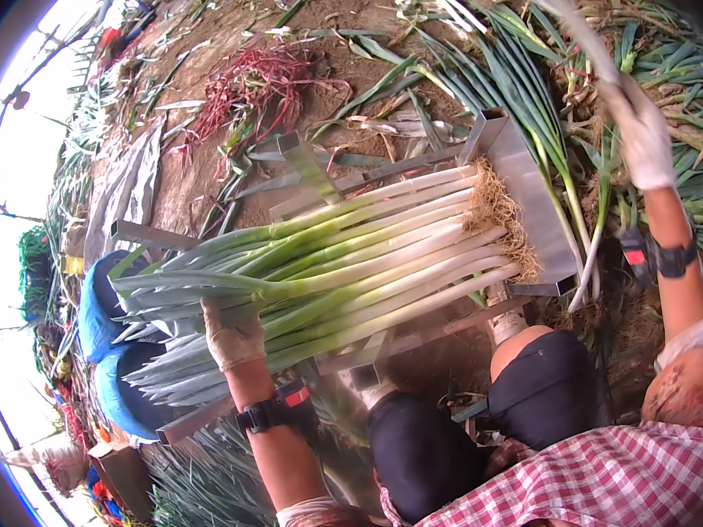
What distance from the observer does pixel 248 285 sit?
0.331m

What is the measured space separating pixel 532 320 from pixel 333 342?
19.23 inches

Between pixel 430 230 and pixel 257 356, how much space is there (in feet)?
1.037

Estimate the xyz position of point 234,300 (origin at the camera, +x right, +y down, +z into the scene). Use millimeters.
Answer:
(-155, 47, 333)

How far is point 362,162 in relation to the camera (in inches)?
25.94

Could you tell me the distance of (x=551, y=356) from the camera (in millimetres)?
186

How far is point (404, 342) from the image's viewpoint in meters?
0.427

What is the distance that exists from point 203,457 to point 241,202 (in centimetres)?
93.4

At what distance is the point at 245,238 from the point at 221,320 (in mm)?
179

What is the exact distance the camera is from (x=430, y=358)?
0.597m

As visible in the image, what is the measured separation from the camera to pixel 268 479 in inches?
9.37

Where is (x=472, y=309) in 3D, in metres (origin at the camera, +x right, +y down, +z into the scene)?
(0.286, 0.109, 0.589)

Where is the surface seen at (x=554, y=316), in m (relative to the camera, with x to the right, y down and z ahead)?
(0.512, 0.131, 0.537)

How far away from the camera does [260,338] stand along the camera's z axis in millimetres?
347

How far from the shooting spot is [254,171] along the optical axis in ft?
2.364

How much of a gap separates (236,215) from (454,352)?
683 millimetres

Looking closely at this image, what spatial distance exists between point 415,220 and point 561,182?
1.563ft

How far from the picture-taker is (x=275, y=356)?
0.405 metres
